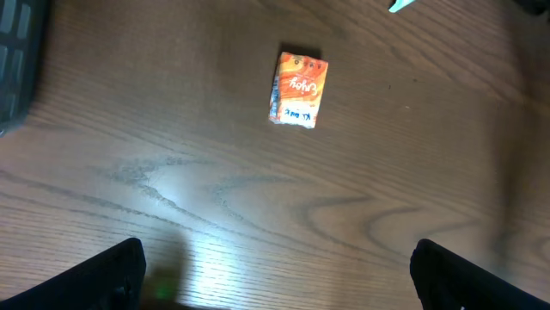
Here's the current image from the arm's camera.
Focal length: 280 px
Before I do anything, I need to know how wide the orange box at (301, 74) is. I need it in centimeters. 5.4
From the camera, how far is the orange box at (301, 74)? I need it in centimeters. 29.8
